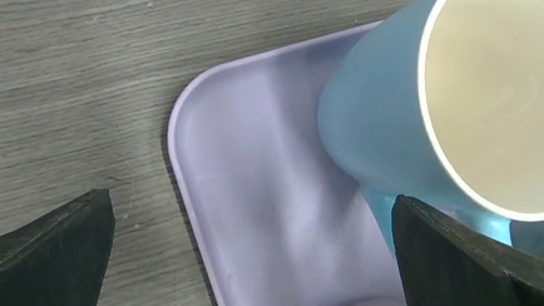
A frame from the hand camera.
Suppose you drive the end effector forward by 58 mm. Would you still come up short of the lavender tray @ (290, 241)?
No
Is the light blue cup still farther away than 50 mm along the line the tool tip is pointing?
Yes
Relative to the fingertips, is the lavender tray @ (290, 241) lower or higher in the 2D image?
Lower
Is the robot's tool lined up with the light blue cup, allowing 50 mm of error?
No
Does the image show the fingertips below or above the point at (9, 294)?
Above
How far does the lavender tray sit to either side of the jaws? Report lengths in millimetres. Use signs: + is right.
+17
